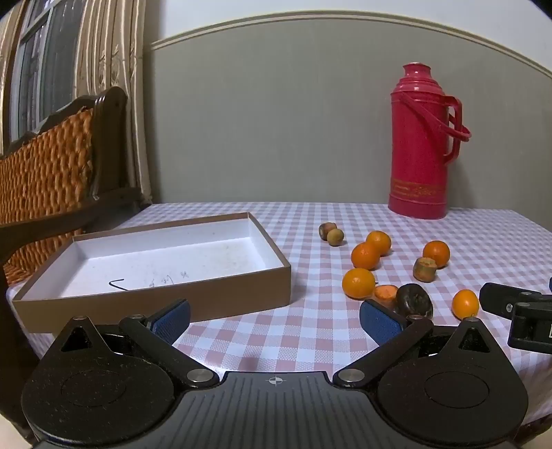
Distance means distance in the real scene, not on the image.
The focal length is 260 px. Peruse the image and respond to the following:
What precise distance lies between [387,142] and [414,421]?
68.6 centimetres

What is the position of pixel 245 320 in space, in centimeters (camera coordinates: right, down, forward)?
(-3.0, 7.9, 23.9)

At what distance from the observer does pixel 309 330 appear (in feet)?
0.731

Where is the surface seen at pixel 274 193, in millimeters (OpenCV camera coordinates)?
(-4, -121, 706)

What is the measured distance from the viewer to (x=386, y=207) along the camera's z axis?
59.4 centimetres

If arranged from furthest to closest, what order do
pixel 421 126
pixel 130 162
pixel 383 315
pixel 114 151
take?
pixel 130 162 > pixel 114 151 > pixel 421 126 > pixel 383 315

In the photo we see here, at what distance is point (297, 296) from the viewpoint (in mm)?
276

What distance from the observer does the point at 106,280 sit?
29.9 centimetres

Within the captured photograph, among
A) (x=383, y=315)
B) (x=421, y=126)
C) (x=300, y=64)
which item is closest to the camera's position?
(x=383, y=315)

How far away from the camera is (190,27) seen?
0.579 m

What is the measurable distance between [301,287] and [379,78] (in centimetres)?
59.1

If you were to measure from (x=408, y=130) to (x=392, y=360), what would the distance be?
1.782 ft

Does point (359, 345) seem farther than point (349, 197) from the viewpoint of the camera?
No

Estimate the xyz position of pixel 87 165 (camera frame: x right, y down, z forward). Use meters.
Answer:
(-0.526, -0.202, 0.557)

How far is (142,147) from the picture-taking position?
2.241ft

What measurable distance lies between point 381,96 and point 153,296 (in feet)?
2.203

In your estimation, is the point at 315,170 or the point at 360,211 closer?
the point at 360,211

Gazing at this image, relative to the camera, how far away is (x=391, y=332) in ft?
0.328

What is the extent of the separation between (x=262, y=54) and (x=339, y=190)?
1.432 feet

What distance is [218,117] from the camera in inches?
25.90

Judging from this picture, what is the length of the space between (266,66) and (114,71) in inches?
19.79

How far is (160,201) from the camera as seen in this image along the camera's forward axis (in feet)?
2.560

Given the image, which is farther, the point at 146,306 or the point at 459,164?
the point at 459,164
